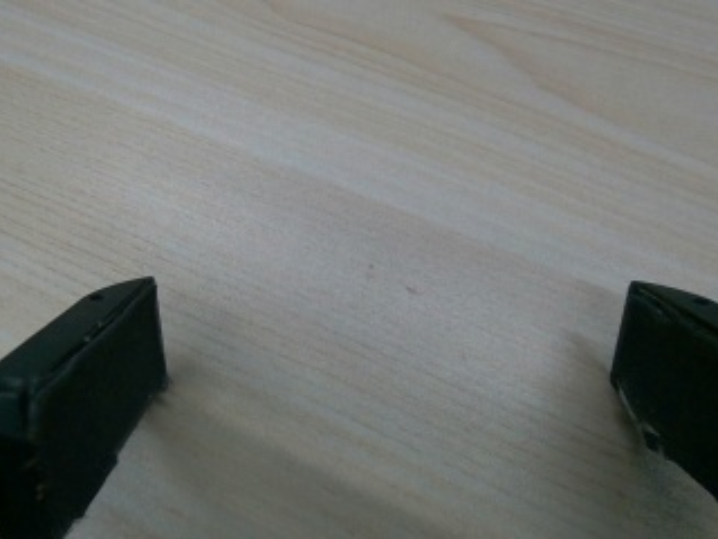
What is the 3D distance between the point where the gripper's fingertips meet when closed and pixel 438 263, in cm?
1.5

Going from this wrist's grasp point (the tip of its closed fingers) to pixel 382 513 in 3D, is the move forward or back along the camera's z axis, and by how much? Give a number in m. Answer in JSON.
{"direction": "back", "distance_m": 0.021}

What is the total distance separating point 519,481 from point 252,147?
0.323 feet

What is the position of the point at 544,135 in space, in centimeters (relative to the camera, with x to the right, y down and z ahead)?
(4.9, -3.5, 13.0)

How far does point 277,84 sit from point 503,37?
0.069 metres

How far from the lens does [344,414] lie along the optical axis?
9.8 centimetres

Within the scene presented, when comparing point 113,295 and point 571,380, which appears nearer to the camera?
point 113,295

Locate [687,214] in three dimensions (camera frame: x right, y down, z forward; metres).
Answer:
(0.080, -0.013, 0.121)

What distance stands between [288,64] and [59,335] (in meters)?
0.104

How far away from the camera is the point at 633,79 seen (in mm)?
139

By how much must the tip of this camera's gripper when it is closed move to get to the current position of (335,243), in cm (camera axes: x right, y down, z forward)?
(-1.1, -1.2, 0.2)

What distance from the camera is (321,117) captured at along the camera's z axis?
0.429 feet

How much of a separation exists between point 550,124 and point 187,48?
105mm

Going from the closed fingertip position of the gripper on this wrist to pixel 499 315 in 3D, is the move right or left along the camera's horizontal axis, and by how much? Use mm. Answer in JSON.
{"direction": "right", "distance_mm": 26}

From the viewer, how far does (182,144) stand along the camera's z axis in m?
0.126

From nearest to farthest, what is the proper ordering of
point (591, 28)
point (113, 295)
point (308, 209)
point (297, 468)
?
point (113, 295)
point (297, 468)
point (308, 209)
point (591, 28)

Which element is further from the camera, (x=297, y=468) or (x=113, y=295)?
(x=297, y=468)

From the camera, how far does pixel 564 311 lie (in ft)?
0.358

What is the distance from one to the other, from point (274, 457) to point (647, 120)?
12.7 cm

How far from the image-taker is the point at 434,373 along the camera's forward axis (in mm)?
102

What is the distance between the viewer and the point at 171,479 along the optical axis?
0.092 m

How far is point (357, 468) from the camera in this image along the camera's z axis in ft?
0.309

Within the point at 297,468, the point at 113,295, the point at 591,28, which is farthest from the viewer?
the point at 591,28

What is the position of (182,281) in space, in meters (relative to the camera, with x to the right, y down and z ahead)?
(-0.040, 0.003, 0.109)

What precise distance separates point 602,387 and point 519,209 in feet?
0.145

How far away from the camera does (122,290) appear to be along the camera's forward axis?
0.247 ft

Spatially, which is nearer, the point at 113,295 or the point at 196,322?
the point at 113,295
